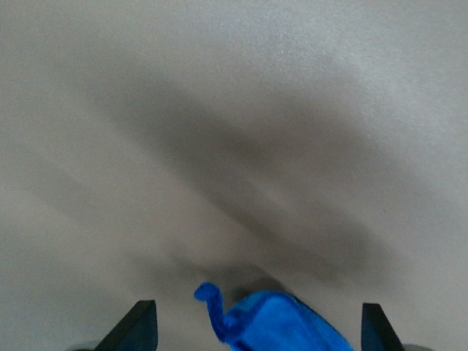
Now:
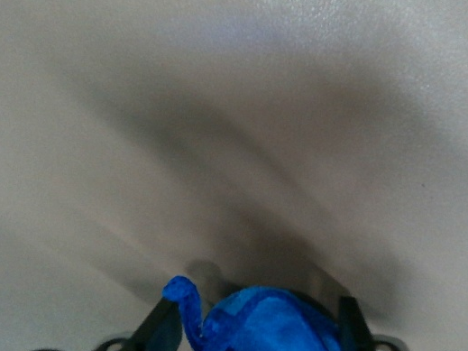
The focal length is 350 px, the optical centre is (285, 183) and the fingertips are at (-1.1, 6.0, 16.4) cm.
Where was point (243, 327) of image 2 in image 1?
[253, 323]
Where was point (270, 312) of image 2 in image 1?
[273, 311]
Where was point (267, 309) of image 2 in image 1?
[271, 309]
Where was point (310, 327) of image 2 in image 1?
[307, 326]
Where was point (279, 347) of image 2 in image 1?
[281, 340]
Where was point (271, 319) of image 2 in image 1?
[275, 317]
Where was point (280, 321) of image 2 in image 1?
[282, 318]
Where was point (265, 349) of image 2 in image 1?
[270, 342]
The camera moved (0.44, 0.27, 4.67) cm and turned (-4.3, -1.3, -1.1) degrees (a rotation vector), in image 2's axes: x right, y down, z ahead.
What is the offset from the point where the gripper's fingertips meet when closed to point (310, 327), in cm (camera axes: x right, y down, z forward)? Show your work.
Same point in image 1: (307, 326)
Lens distortion: small
With the camera's turn undone = (307, 326) rotated by (4.3, 1.3, 1.1) degrees = (312, 297)
Disparity in y = 297 - 327 = -30 px
Pixels from centre = 297 - 183 = 114 px
Depth = (focal length * move down - pixels from centre * move ahead) / disparity = (350 * 0.27 - 114 * 4.67) / (-30) = (94.5 - 532.38) / (-30) = -437.88 / (-30) = 14.6 cm
Right of the camera = (x - centre x) * depth / focal length = (310 - 285) * 14.6 / 350 = 1.0 cm
Down from the camera = (y - centre y) * depth / focal length = (327 - 183) * 14.6 / 350 = 6.0 cm
From the fingertips = (right, down, depth) - fingertips = (1.0, 6.0, 14.6) - (-1.1, 6.0, 16.4) = (2.1, 0.0, -1.8) cm
Would the fingertips close on that exact spot? maybe
